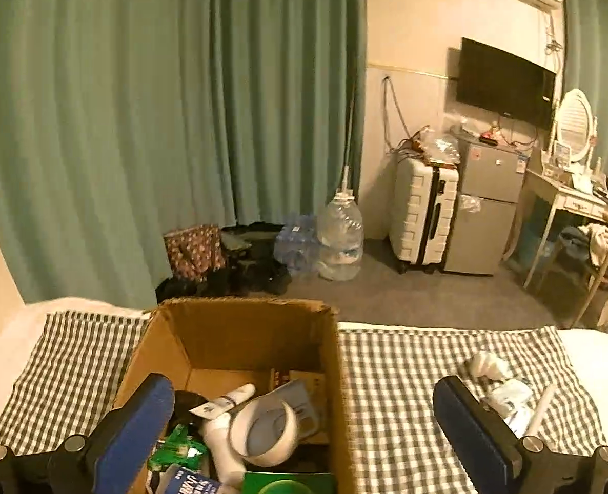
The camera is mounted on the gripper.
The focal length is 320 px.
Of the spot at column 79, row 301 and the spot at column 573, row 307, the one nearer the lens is the spot at column 79, row 301.
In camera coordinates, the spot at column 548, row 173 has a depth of 4.9 feet.
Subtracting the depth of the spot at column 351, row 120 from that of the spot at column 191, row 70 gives -1.1 feet.
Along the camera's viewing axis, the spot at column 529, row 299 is 5.1 feet out.
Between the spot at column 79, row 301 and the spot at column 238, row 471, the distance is 1.7 feet.
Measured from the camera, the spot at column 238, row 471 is 0.9 feet away.
